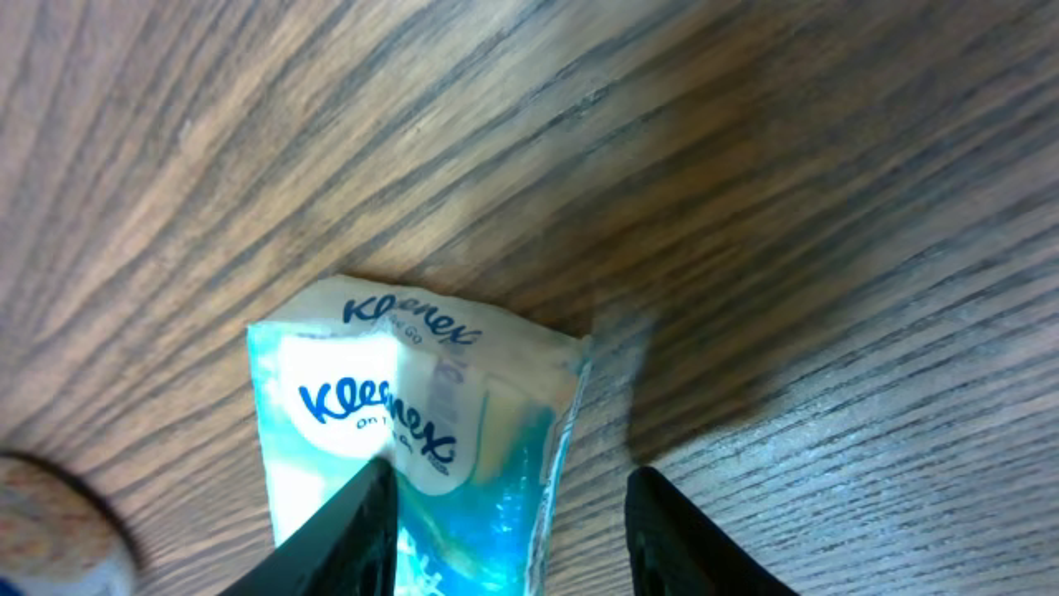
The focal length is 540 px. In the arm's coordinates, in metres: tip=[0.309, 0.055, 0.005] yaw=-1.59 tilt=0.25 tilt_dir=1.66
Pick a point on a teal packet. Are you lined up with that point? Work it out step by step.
Teal packet: at (406, 374)
Spot straight below the gripper: (523, 492)
Gap right in the picture ~ -0.017 m
Gap up in the picture ~ 0.025 m
Picture right, in the arm's axes = (cos(yaw), sin(yaw)) = (cos(-1.59), sin(-1.59)) = (-0.019, -1.000)
Picture up, in the arm's axes = (-sin(yaw), cos(yaw)) = (1.000, -0.019)
Move = gap right * picture right + gap up * picture up = -0.017 * (-0.019, -1.000) + 0.025 * (1.000, -0.019) = (0.025, 0.017) m
Target = tip + move = (0.309, 0.055) + (0.025, 0.017) = (0.334, 0.072) m
Distance to move = sqrt(0.025**2 + 0.017**2) = 0.030 m
Lined up (within 0.02 m)? 0.030 >= 0.02, so no
